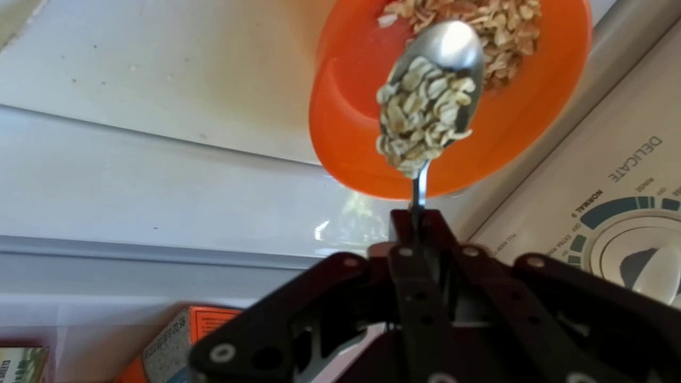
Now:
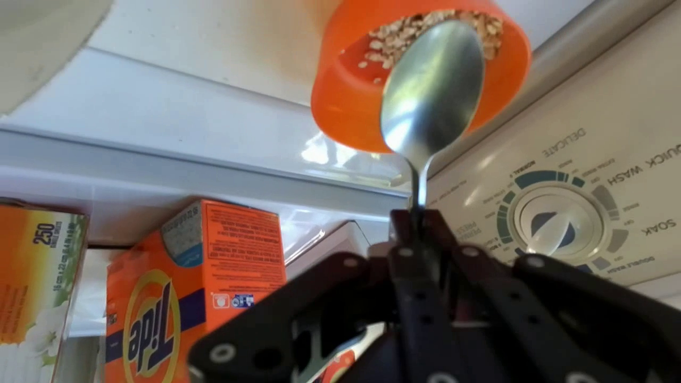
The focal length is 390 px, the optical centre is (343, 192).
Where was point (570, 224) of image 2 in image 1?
[679, 262]
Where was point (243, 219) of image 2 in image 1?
hidden
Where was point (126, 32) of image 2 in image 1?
[71, 83]
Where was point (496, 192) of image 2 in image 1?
[559, 241]
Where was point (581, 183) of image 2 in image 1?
[675, 205]
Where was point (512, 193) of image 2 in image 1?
[581, 238]
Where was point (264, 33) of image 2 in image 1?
[245, 68]
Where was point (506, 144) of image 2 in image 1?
[556, 179]
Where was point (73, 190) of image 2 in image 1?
[27, 314]
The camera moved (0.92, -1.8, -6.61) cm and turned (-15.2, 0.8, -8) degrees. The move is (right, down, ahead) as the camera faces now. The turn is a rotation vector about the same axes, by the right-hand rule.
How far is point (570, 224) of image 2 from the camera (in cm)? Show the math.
In image 1: (679, 262)
Lens distortion: small
Corrected for the turn = (679, 262) rotated by (15.2, -0.8, 8) degrees = (655, 202)
Shift in x = 655 - 570 = 85 px
Pixels from centre = 655 - 343 = 312 px
Depth = (focal length * move right - pixels from centre * move ahead) / shift = (390 * 0.92 - 312 * (-6.61)) / 85 = (358.8 - (-2062.32)) / 85 = 2421.12 / 85 = 28.5 cm
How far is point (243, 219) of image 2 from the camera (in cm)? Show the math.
In image 1: hidden, so can't triangulate
Depth by eye ≈ 40.1 cm
